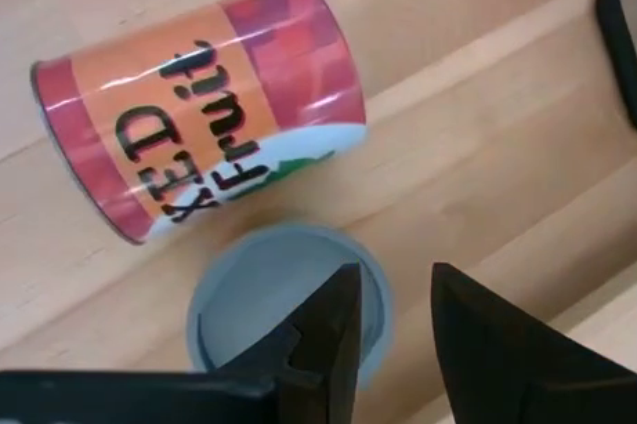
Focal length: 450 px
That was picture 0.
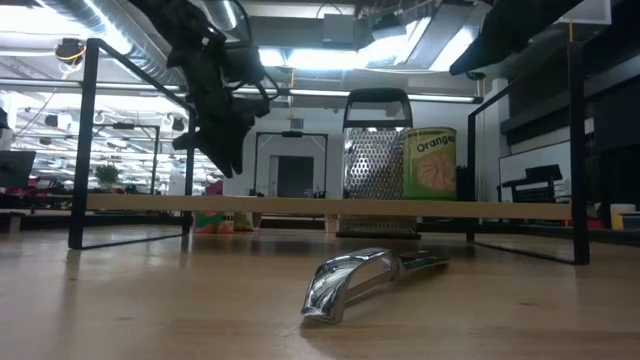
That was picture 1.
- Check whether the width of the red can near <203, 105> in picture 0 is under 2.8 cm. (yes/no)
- no
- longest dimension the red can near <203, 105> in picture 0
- 8.4 cm
